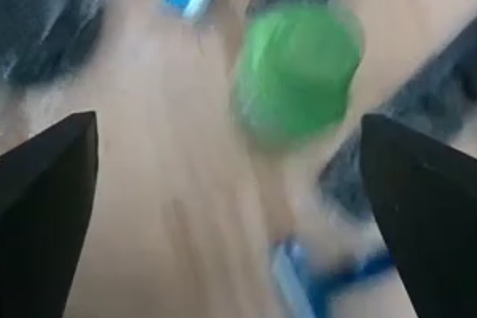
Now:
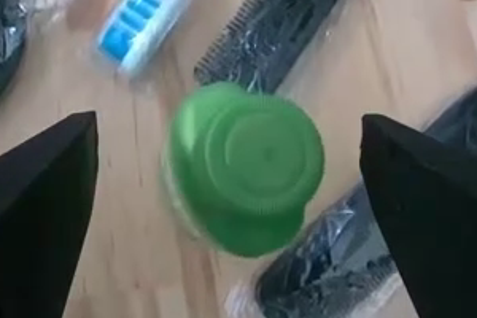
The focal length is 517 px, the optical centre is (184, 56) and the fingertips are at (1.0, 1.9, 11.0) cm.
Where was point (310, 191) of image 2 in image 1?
[351, 73]
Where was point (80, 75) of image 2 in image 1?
[152, 25]
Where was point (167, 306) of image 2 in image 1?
[245, 202]
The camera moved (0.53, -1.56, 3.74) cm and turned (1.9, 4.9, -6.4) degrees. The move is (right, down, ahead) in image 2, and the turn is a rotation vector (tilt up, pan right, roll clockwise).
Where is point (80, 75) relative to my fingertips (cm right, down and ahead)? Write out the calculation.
Match in image 1: (152, 25)
Lens distortion: small
With the camera's turn undone = (152, 25) rotated by (-1.9, -4.9, 6.4) degrees = (110, 36)
Disparity in y = 36 - 75 = -39 px
Pixels from centre = 36 - 56 = -20 px
Depth = (focal length * move down - pixels from centre * move ahead) / disparity = (517 * (-1.56) - (-20) * 3.74) / (-39) = (-806.52 - (-74.8)) / (-39) = -731.72 / (-39) = 18.8 cm
Right of the camera = (x - centre x) * depth / focal length = (80 - 184) * 18.8 / 517 = -3.8 cm
Down from the camera = (y - centre y) * depth / focal length = (75 - 56) * 18.8 / 517 = 0.7 cm
From the fingertips = (right, down, depth) - fingertips = (-3.8, 0.7, 18.8) - (1.0, 1.9, 11.0) = (-4.8, -1.2, 7.8) cm
If I closed now, would that point be between the fingertips? no
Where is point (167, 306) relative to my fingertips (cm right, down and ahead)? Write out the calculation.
Match in image 1: (245, 202)
Lens distortion: small
With the camera's turn undone = (245, 202) rotated by (-1.9, -4.9, 6.4) degrees = (183, 223)
Disparity in y = 223 - 306 = -83 px
Pixels from centre = 223 - 56 = 167 px
Depth = (focal length * move down - pixels from centre * move ahead) / disparity = (517 * (-1.56) - 167 * 3.74) / (-83) = (-806.52 - 624.58) / (-83) = -1431.1 / (-83) = 17.2 cm
Right of the camera = (x - centre x) * depth / focal length = (167 - 184) * 17.2 / 517 = -0.6 cm
Down from the camera = (y - centre y) * depth / focal length = (306 - 56) * 17.2 / 517 = 8.3 cm
From the fingertips = (right, down, depth) - fingertips = (-0.6, 8.3, 17.2) - (1.0, 1.9, 11.0) = (-1.6, 6.4, 6.2) cm
If I closed now, would that point be between the fingertips? no
